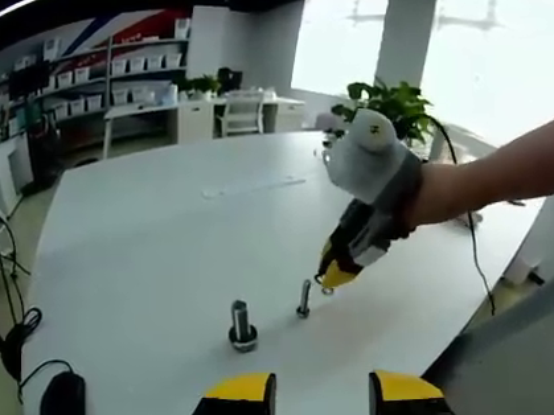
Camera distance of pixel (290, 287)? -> 42.0 centimetres.
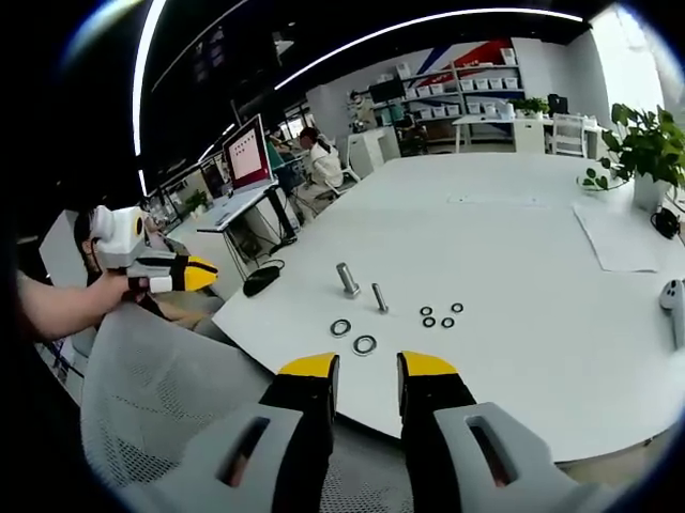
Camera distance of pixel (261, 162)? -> 69.3 centimetres.
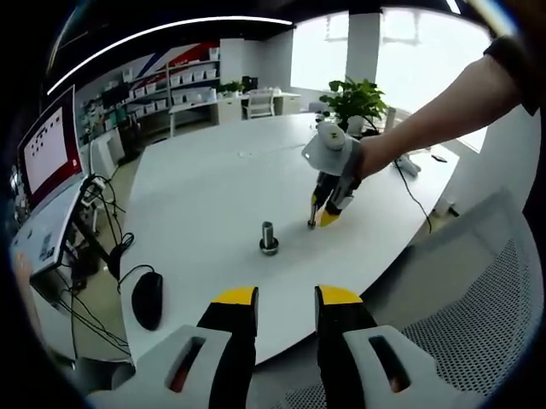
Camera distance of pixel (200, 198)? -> 46.4 centimetres.
